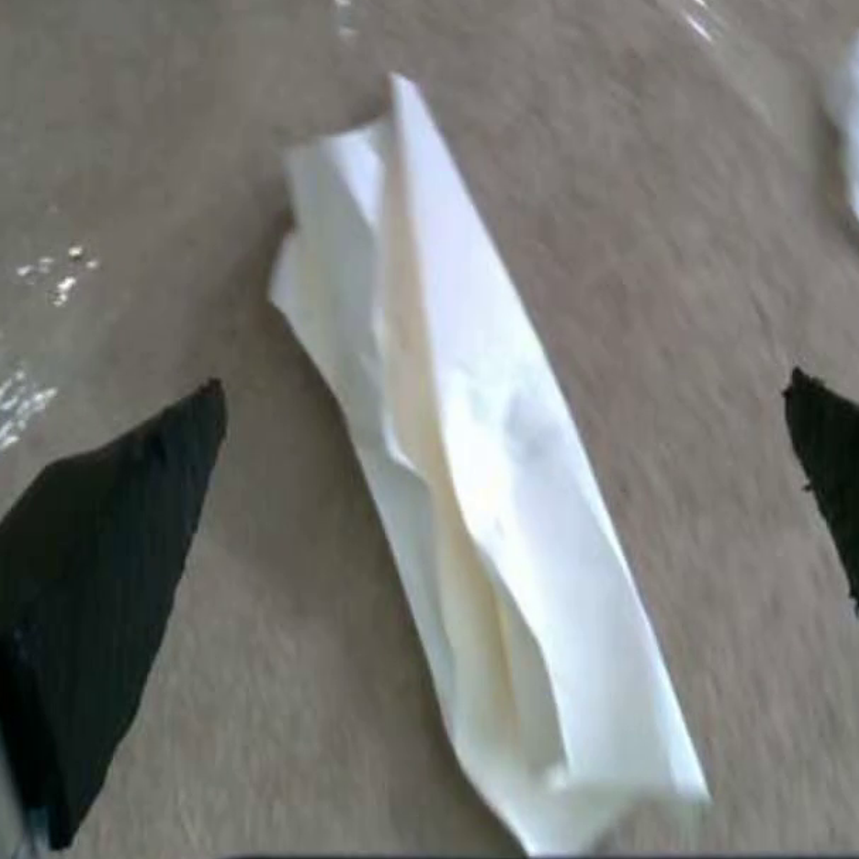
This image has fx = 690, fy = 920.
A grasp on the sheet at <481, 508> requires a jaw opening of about 3 inches.
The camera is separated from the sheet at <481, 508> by 10 inches.
